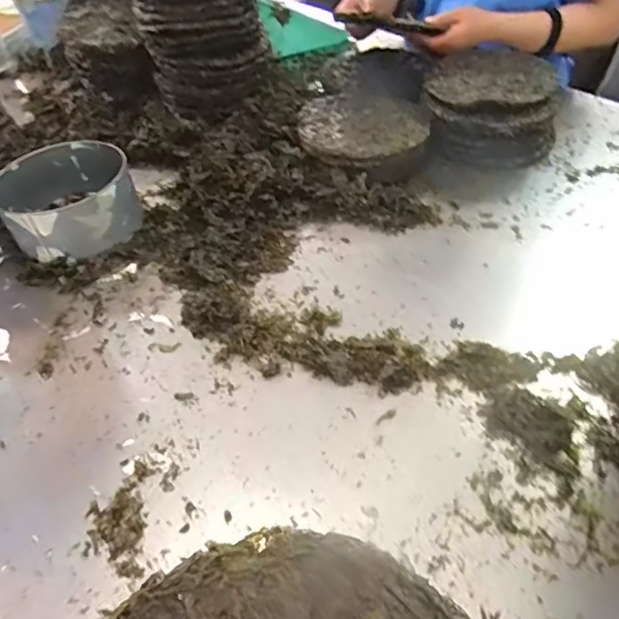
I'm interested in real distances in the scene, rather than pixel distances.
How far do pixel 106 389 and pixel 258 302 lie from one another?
0.20m

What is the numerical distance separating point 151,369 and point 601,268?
0.57 m

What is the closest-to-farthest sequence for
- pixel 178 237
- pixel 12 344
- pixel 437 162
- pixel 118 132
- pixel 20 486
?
pixel 20 486 → pixel 12 344 → pixel 178 237 → pixel 437 162 → pixel 118 132

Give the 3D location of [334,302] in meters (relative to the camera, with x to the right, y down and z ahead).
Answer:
(0.032, -0.009, 0.666)

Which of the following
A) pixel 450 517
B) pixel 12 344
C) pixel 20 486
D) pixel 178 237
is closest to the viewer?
pixel 450 517

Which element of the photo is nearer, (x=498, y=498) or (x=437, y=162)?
(x=498, y=498)

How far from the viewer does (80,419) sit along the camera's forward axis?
0.57m

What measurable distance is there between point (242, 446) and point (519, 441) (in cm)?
27.1

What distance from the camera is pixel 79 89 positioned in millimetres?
1051

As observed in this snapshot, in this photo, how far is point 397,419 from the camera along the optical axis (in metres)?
0.55

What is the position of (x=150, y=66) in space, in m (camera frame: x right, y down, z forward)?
(-0.283, -0.432, 0.957)

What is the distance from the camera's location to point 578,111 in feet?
3.16

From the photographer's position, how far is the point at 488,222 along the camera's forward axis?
0.76 meters

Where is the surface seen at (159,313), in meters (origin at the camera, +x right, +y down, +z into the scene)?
(-0.187, 0.005, 0.671)

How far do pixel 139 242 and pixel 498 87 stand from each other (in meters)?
0.60

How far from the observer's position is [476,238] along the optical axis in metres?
0.74

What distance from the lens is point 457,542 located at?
460mm

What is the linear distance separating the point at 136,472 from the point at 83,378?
0.14 meters

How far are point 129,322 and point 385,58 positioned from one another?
0.77 meters

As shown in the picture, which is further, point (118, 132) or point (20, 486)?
point (118, 132)

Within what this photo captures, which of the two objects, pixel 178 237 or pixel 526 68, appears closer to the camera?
pixel 178 237

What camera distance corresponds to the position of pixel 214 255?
72.1cm

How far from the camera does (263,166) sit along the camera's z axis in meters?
0.81
